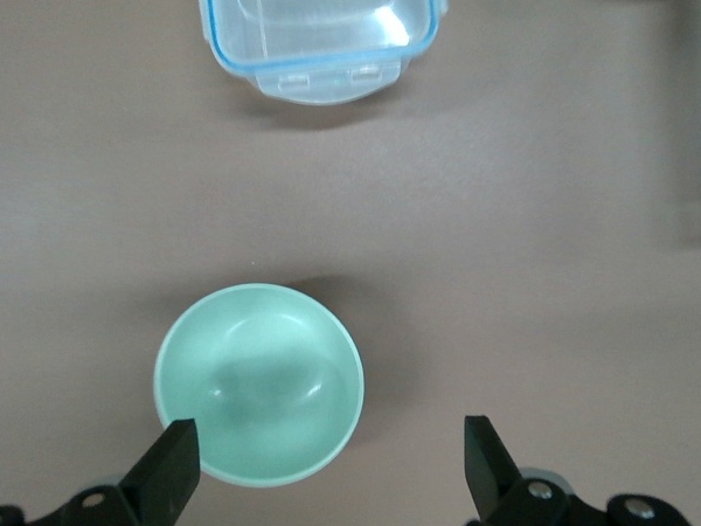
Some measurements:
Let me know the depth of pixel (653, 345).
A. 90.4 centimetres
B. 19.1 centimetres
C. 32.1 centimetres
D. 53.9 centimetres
C. 32.1 centimetres

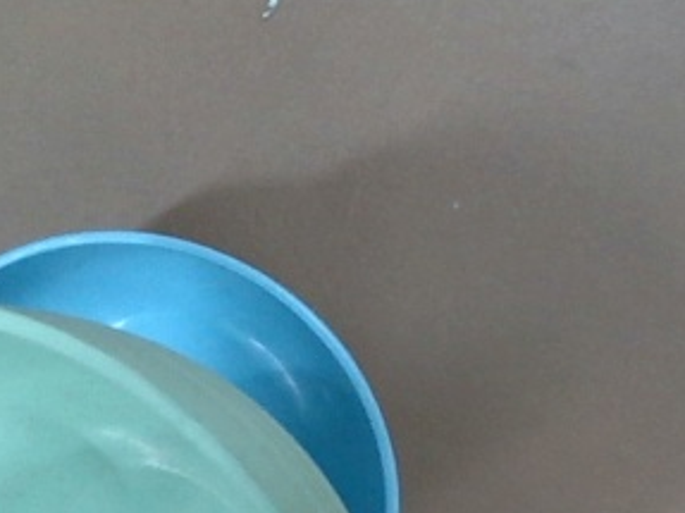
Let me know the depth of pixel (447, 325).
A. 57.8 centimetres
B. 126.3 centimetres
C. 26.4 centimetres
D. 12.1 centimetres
C. 26.4 centimetres

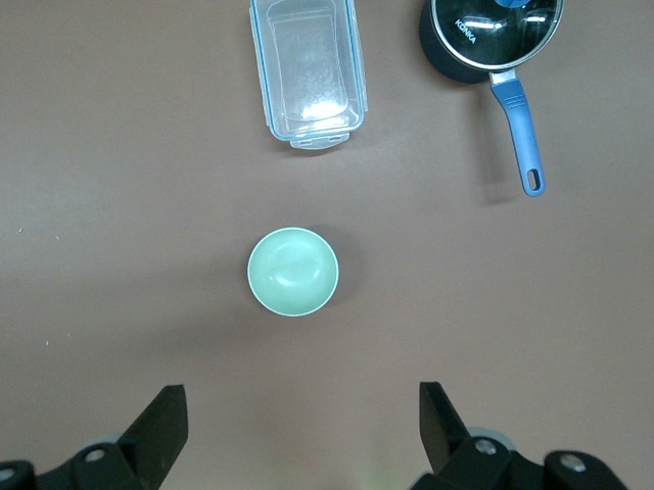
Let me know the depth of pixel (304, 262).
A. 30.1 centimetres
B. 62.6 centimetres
B. 62.6 centimetres

